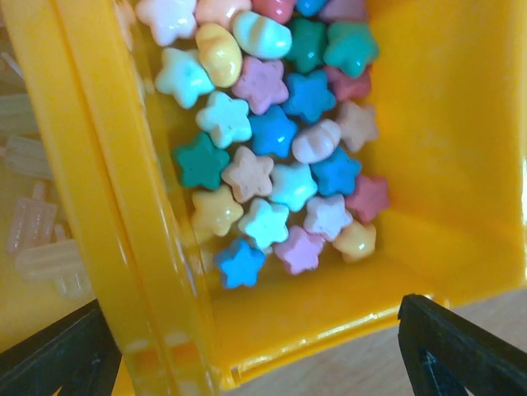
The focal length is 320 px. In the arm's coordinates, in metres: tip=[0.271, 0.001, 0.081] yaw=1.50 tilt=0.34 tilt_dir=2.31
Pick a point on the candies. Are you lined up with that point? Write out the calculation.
Candies: pixel (276, 140)
Going straight down, the gripper lands at: (236, 256)
Offset right in the picture ~ 0.018 m
Offset up in the picture ~ 0.050 m
Picture right, in the arm's axes = (cos(yaw), sin(yaw)) = (cos(1.50), sin(1.50)) = (0.071, 0.997)
Picture up, in the arm's axes = (-sin(yaw), cos(yaw)) = (-0.997, 0.071)
Move = offset right * picture right + offset up * picture up = 0.018 * (0.071, 0.997) + 0.050 * (-0.997, 0.071) = (-0.049, 0.021) m
Goal = tip + move = (0.271, 0.001) + (-0.049, 0.021) = (0.222, 0.022) m
Distance to move = sqrt((-0.049)**2 + 0.021**2) = 0.053 m
Lined up (within 0.02 m)? 0.053 >= 0.02, so no
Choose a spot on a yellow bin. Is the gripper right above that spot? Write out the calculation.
Yellow bin: pixel (445, 107)
Going straight down, the gripper lands at: (236, 256)
Offset right in the picture ~ 0.077 m
Offset up in the picture ~ 0.063 m
Picture right, in the arm's axes = (cos(yaw), sin(yaw)) = (cos(1.50), sin(1.50)) = (0.071, 0.997)
Picture up, in the arm's axes = (-sin(yaw), cos(yaw)) = (-0.997, 0.071)
Move = offset right * picture right + offset up * picture up = 0.077 * (0.071, 0.997) + 0.063 * (-0.997, 0.071) = (-0.057, 0.081) m
Goal = tip + move = (0.271, 0.001) + (-0.057, 0.081) = (0.214, 0.082) m
Distance to move = sqrt((-0.057)**2 + 0.081**2) = 0.099 m
Lined up (within 0.02 m)? 0.099 >= 0.02, so no
